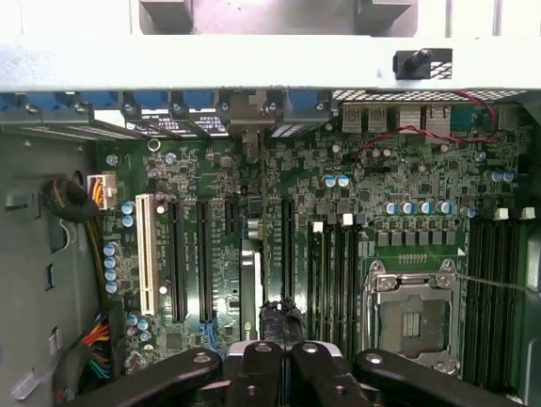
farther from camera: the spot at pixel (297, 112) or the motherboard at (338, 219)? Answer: The motherboard at (338, 219)
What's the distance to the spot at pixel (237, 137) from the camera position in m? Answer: 0.247 m
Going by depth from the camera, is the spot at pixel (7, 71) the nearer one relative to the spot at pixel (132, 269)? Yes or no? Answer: Yes
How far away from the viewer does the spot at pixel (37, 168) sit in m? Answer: 0.199 m
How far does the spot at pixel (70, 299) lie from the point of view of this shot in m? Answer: 0.233 m
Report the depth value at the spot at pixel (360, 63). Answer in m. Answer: 0.120 m
